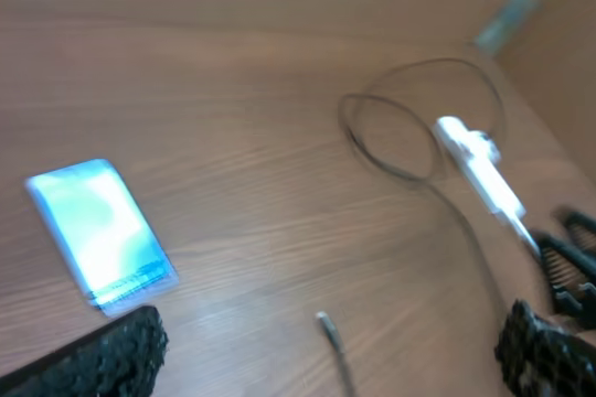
Estimate how far the phone seen at (123, 270) sits to the left or right of the gripper tips.
Left 21 cm
What's the depth to the phone seen at (123, 270)?
35 cm
